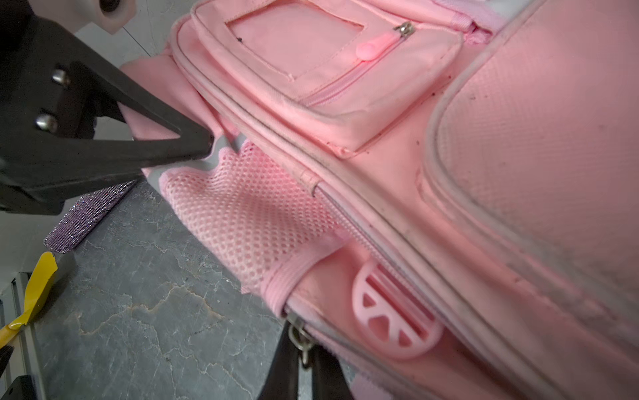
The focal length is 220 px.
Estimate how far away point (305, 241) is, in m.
0.088
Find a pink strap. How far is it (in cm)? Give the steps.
Location: (285, 275)
Edge pixels: (266, 302), (329, 232)
Size in pixels = sqrt((329 - 266)^2 + (302 - 232)^2) = 94 px
Real size ≈ 3.4 cm
Depth = focal length * real size / size in pixels = 220 * 3.4 / 94 = 8.0 cm
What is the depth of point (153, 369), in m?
0.211
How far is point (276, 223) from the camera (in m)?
0.092
